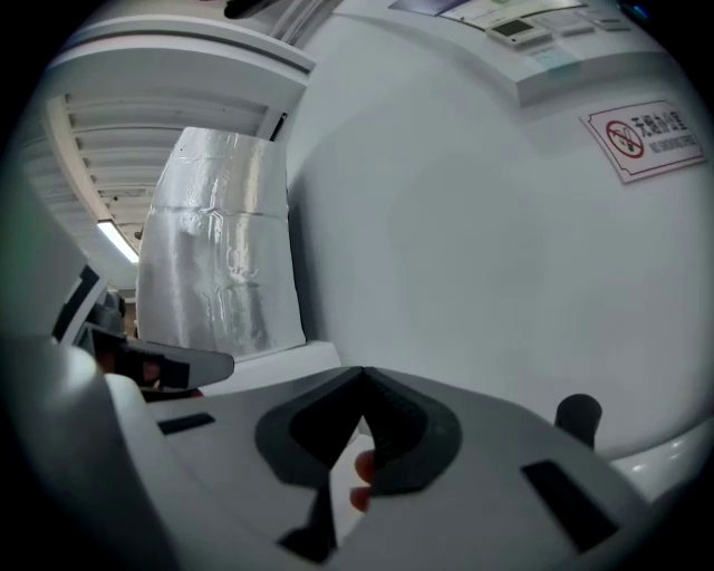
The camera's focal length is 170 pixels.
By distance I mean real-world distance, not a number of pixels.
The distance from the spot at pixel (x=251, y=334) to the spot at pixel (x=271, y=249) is 20 centimeters.
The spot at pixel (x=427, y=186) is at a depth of 25 centimeters.
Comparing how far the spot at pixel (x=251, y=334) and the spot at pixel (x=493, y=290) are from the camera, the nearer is the spot at pixel (x=493, y=290).
